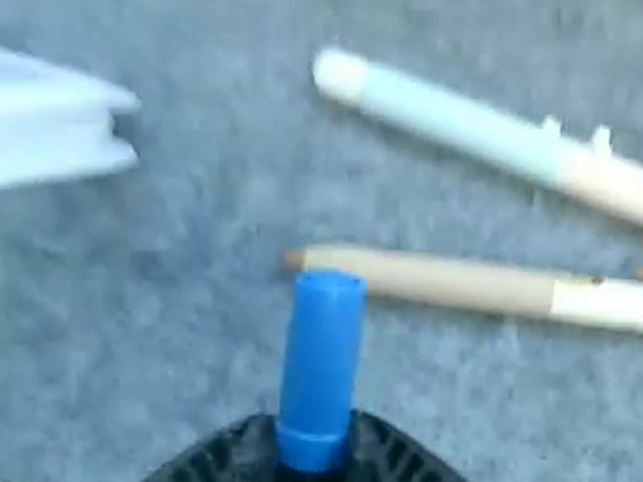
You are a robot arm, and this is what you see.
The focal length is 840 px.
Query: Please estimate the real-world length of the blue-capped marker located at <321, 342>, taking its longest visible dimension.
Result: 2.9 cm
Query: Quick check: how far is the blue-capped marker located at <321, 342> from the beige pen located at <582, 304>?
Result: 10.6 cm
Query: Can I get the width of the blue-capped marker located at <321, 342>?
Result: 1.0 cm
